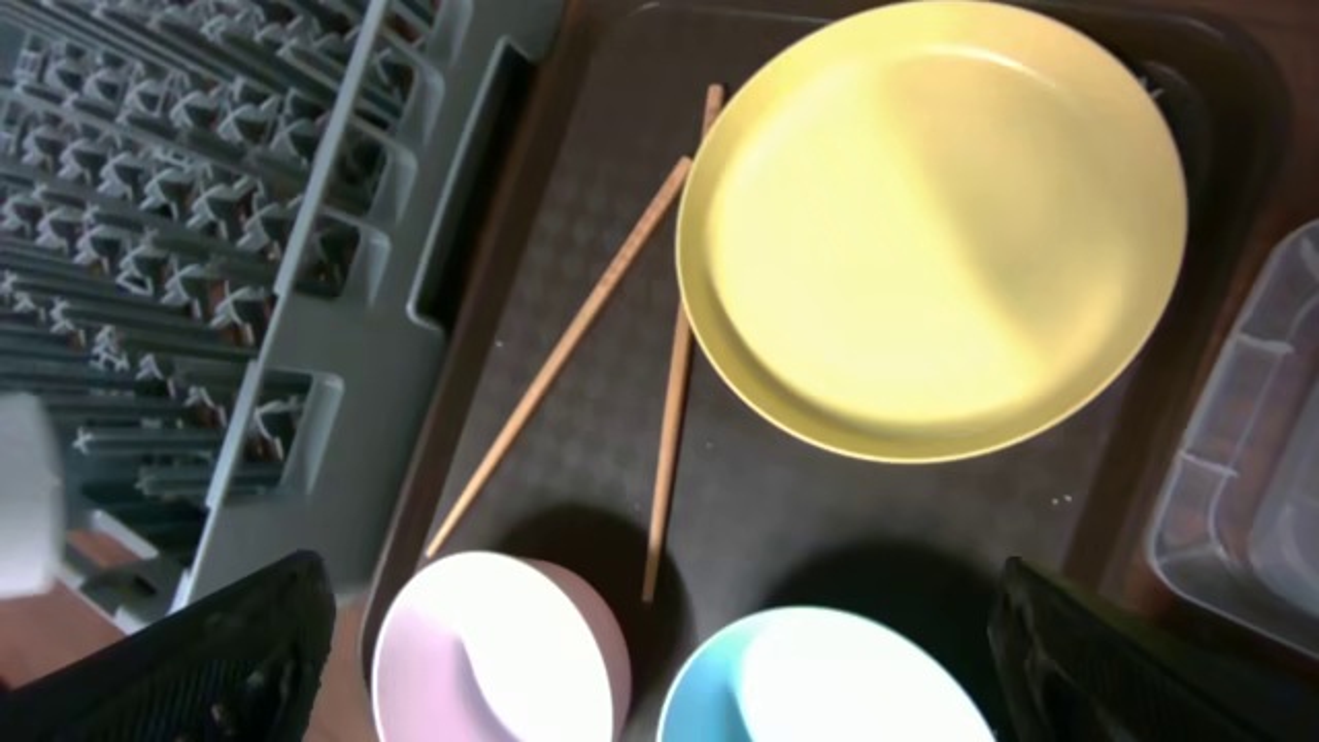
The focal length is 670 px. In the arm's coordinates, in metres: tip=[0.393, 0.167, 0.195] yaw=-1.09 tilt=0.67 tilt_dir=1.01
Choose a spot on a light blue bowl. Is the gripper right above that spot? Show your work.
Light blue bowl: pixel (804, 672)
Going straight down, the gripper lands at: (832, 514)
Gap right in the image ≈ -0.012 m
Gap up in the image ≈ -0.064 m
Image right, in the arm's axes = (cos(yaw), sin(yaw)) = (cos(-1.09), sin(-1.09)) = (0.462, -0.887)
Image up, in the arm's axes = (-sin(yaw), cos(yaw)) = (0.887, 0.462)
Move = gap right * image right + gap up * image up = -0.012 * (0.462, -0.887) + (-0.064) * (0.887, 0.462) = (-0.062, -0.019) m
New position = tip + move = (0.393, 0.167) + (-0.062, -0.019) = (0.331, 0.148) m
Distance to move = sqrt((-0.062)^2 + (-0.019)^2) = 0.065 m
Lined up (within 0.02 m)? 0.065 >= 0.02, so no
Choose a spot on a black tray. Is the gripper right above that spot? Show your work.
Black tray: pixel (804, 526)
Going straight down, the gripper lands at: (832, 514)
Gap right in the image ≈ -0.011 m
Gap up in the image ≈ -0.006 m
Image right, in the arm's axes = (cos(yaw), sin(yaw)) = (cos(-1.09), sin(-1.09)) = (0.462, -0.887)
Image up, in the arm's axes = (-sin(yaw), cos(yaw)) = (0.887, 0.462)
Move = gap right * image right + gap up * image up = -0.011 * (0.462, -0.887) + (-0.006) * (0.887, 0.462) = (-0.010, 0.007) m
New position = tip + move = (0.393, 0.167) + (-0.010, 0.007) = (0.383, 0.174) m
Distance to move = sqrt((-0.010)^2 + 0.007^2) = 0.012 m
Lined up (within 0.02 m)? 0.012 < 0.02, so yes
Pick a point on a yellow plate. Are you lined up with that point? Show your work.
Yellow plate: pixel (932, 217)
Going straight down, the gripper lands at: (832, 514)
Gap right in the image ≈ 0.045 m
Gap up in the image ≈ 0.120 m
Image right, in the arm's axes = (cos(yaw), sin(yaw)) = (cos(-1.09), sin(-1.09)) = (0.462, -0.887)
Image up, in the arm's axes = (-sin(yaw), cos(yaw)) = (0.887, 0.462)
Move = gap right * image right + gap up * image up = 0.045 * (0.462, -0.887) + 0.120 * (0.887, 0.462) = (0.127, 0.016) m
New position = tip + move = (0.393, 0.167) + (0.127, 0.016) = (0.520, 0.183) m
Distance to move = sqrt(0.127^2 + 0.016^2) = 0.128 m
Lined up (within 0.02 m)? 0.128 >= 0.02, so no
